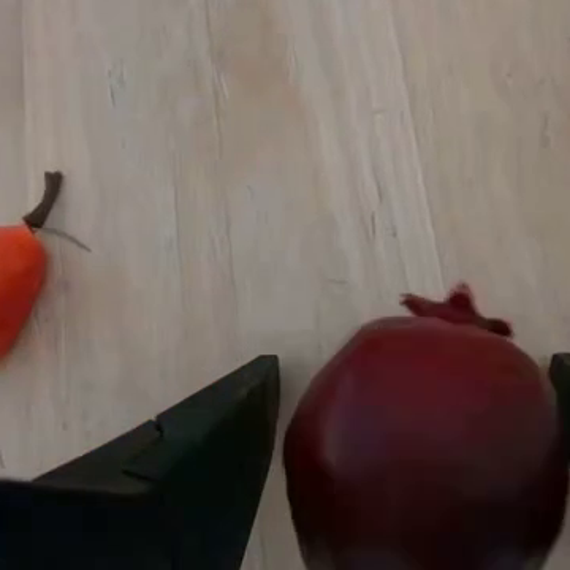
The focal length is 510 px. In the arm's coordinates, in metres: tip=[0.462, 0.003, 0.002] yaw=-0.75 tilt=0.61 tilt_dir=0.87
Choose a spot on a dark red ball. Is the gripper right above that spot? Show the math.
Dark red ball: at (426, 436)
Going straight down, the gripper lands at: (413, 375)
Gap right in the picture ≈ 0.000 m
Gap up in the picture ≈ -0.012 m
Picture right, in the arm's axes = (cos(yaw), sin(yaw)) = (cos(-0.75), sin(-0.75)) = (0.732, -0.682)
Picture up, in the arm's axes = (-sin(yaw), cos(yaw)) = (0.682, 0.732)
Move = gap right × picture right + gap up × picture up = 0.000 × (0.732, -0.682) + (-0.012) × (0.682, 0.732) = (-0.008, -0.009) m
Target = tip + move = (0.462, 0.003) + (-0.008, -0.009) = (0.454, -0.006) m
Length of the move = √((-0.008)² + (-0.009)²) = 0.012 m
Lined up (within 0.02 m)? 0.012 < 0.02, so yes
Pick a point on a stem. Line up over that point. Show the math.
Stem: at (48, 197)
Going straight down, the gripper lands at: (413, 375)
Gap right in the picture ≈ -0.083 m
Gap up in the picture ≈ 0.040 m
Picture right, in the arm's axes = (cos(yaw), sin(yaw)) = (cos(-0.75), sin(-0.75)) = (0.732, -0.682)
Picture up, in the arm's axes = (-sin(yaw), cos(yaw)) = (0.682, 0.732)
Move = gap right × picture right + gap up × picture up = -0.083 × (0.732, -0.682) + 0.040 × (0.682, 0.732) = (-0.033, 0.086) m
Target = tip + move = (0.462, 0.003) + (-0.033, 0.086) = (0.429, 0.089) m
Length of the move = √((-0.033)² + 0.086²) = 0.092 m
Already lined up (within 0.02 m)? 0.092 ≥ 0.02, so no
